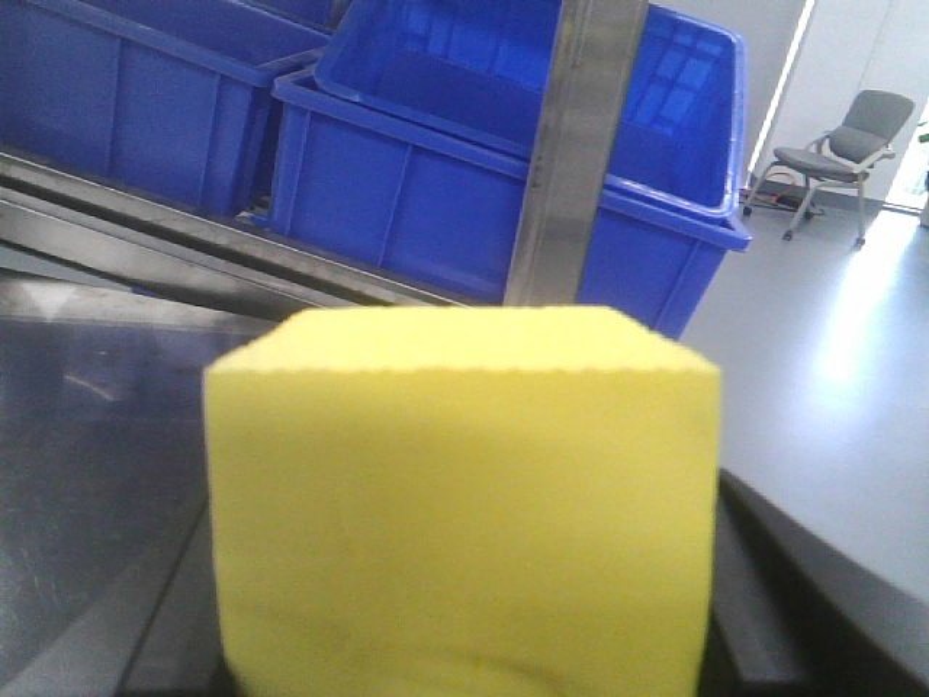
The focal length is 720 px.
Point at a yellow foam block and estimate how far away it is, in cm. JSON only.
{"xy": [465, 508], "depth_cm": 7.9}
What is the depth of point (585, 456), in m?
0.08
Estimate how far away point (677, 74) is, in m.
0.96
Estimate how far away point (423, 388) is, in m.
0.07
